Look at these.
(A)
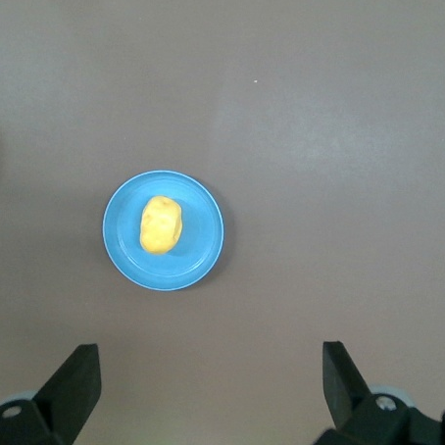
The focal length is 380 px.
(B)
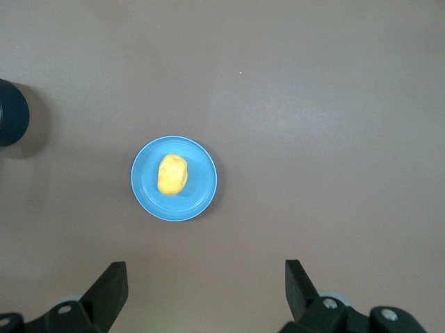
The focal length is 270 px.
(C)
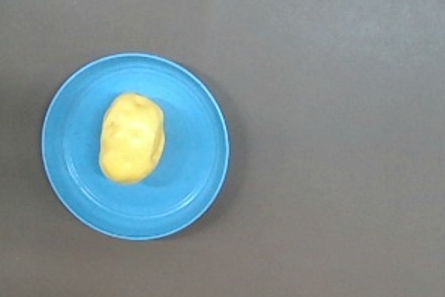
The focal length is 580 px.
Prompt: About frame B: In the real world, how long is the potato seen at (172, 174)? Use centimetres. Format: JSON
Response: {"result_cm": 9.0}

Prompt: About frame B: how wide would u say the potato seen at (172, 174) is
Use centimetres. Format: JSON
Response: {"result_cm": 6.3}

